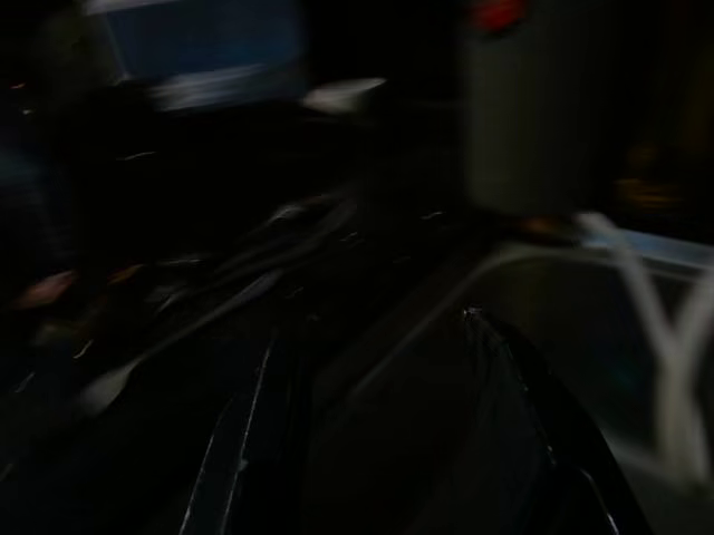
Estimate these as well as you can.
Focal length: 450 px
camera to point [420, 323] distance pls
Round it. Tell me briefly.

From where the picture was taken, point [420, 323] is about 32 centimetres away.

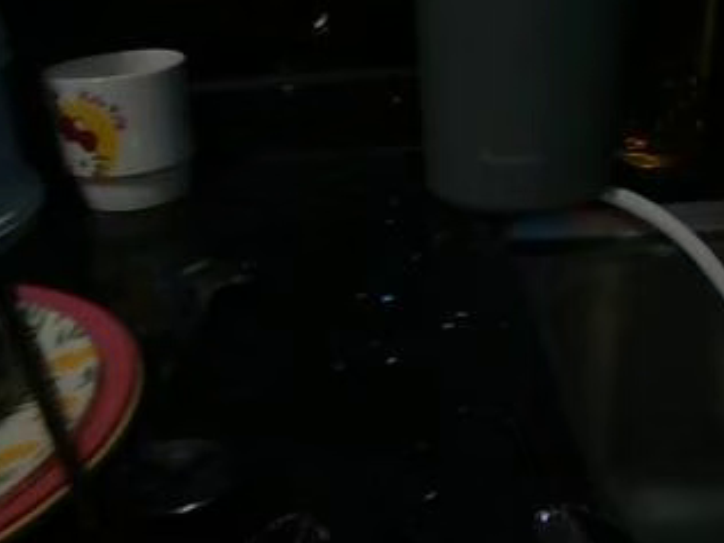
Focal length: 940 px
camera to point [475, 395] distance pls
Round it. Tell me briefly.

From where the picture was taken, point [475, 395] is about 35 centimetres away.

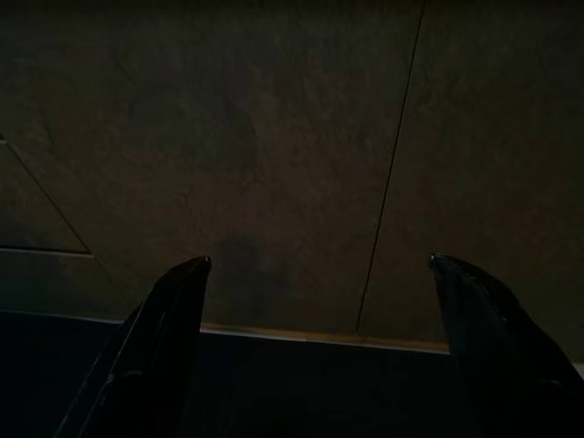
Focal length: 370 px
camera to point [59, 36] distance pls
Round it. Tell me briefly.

From where the picture was taken, point [59, 36] is about 37 centimetres away.

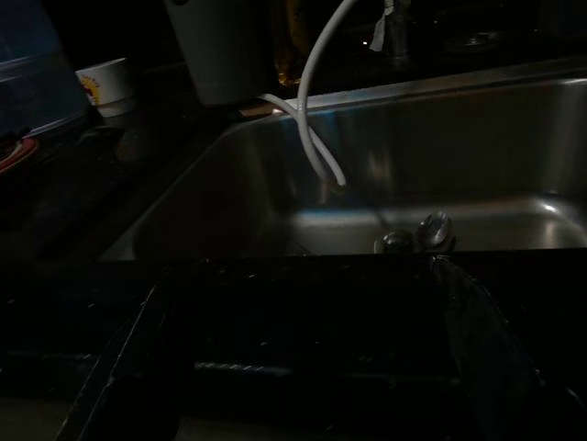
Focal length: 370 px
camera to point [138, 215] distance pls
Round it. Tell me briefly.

From where the picture was taken, point [138, 215] is about 36 centimetres away.

